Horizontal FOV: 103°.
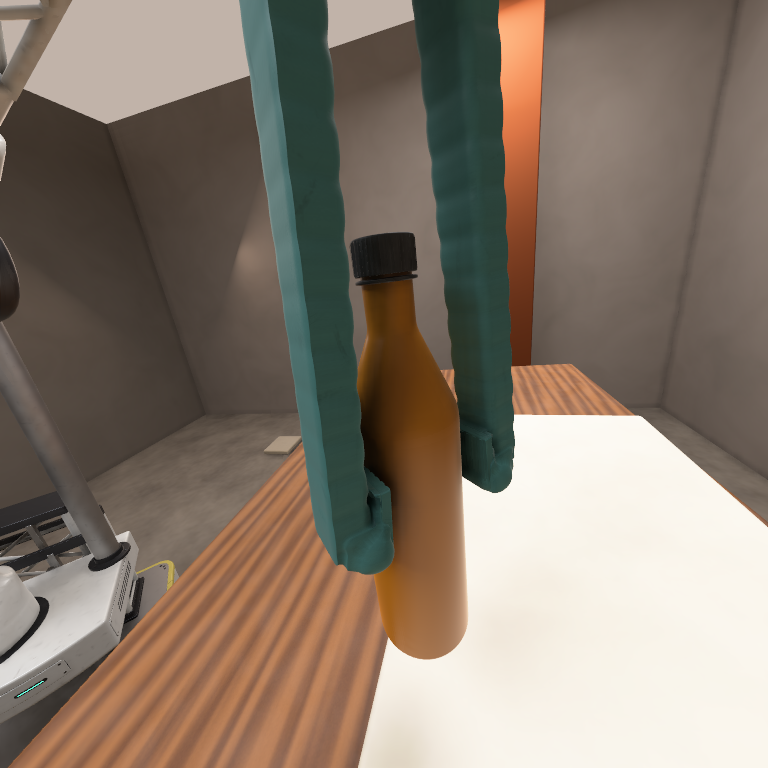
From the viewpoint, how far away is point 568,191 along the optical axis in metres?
2.009

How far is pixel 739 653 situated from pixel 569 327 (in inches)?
93.91

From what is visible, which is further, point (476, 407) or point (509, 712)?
point (509, 712)

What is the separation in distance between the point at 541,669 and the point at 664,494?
0.349 m

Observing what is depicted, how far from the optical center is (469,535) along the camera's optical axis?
43.2 cm

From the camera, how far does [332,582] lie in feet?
1.364

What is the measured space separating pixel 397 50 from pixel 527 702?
2975 millimetres

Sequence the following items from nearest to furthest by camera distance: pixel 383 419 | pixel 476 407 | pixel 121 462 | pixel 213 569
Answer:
1. pixel 383 419
2. pixel 476 407
3. pixel 213 569
4. pixel 121 462

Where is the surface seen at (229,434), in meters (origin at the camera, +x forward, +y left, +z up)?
(2.820, 1.450, -0.474)

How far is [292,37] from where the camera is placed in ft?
0.298

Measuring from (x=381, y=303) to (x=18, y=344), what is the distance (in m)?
3.022

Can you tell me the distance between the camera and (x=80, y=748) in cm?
28.6

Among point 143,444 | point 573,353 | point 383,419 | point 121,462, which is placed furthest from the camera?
point 143,444

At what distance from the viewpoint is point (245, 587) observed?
1.392ft

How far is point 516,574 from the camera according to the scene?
37.0 centimetres

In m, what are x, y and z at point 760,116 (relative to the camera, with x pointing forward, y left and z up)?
(1.495, -1.874, 1.331)

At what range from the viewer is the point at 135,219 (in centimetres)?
273.0

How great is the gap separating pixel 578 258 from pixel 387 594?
2.576 m

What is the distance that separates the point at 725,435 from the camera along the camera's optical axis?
176.4 cm

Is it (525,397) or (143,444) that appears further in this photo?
(143,444)

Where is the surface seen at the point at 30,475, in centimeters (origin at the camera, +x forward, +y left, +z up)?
(200.6, 236.1, -61.1)

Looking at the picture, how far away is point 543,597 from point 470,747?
158 millimetres

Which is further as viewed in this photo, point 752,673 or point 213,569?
point 213,569
